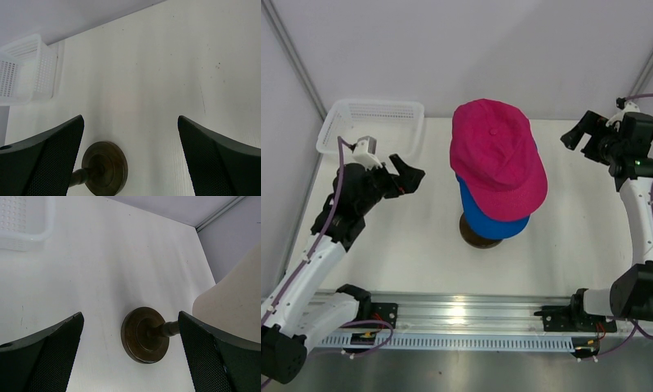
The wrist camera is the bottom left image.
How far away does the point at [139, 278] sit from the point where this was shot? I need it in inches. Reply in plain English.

The z-distance from the camera to the point at [139, 278] is 20.2 in.

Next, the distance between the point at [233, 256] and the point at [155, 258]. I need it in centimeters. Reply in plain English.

The 3D distance between the point at [233, 256] and the point at [155, 258] comes to 44.3 cm.

